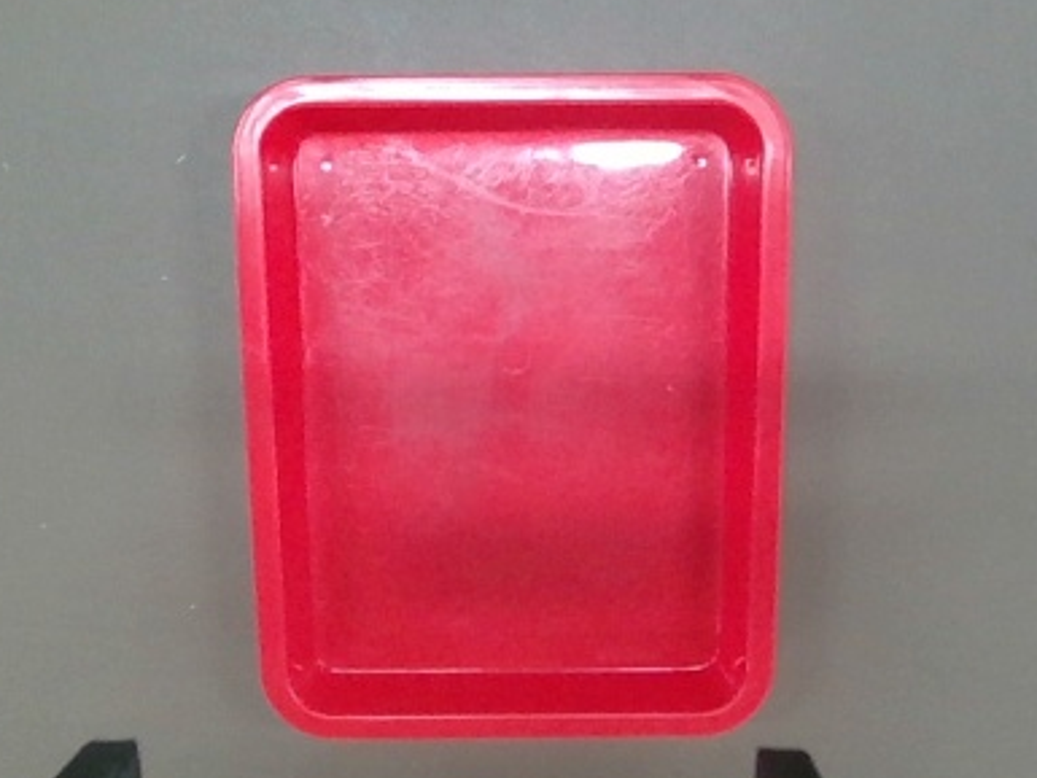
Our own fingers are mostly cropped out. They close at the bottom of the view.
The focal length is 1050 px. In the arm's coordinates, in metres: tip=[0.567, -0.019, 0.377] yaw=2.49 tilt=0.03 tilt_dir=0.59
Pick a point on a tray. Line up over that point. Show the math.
Tray: pixel (507, 418)
Where the gripper would land: (504, 404)
Offset right in the picture: about 0.002 m
Offset up in the picture: about -0.007 m
Picture right, in the arm's axes = (cos(yaw), sin(yaw)) = (cos(2.49), sin(2.49)) = (-0.795, 0.606)
Picture up, in the arm's axes = (-sin(yaw), cos(yaw)) = (-0.606, -0.795)
Move = offset right * picture right + offset up * picture up = 0.002 * (-0.795, 0.606) + (-0.007) * (-0.606, -0.795) = (0.003, 0.007) m
Goal = tip + move = (0.567, -0.019) + (0.003, 0.007) = (0.570, -0.012) m
Distance to move = sqrt(0.003^2 + 0.007^2) = 0.008 m
Lined up before moving (within 0.02 m)? 0.008 < 0.02, so yes
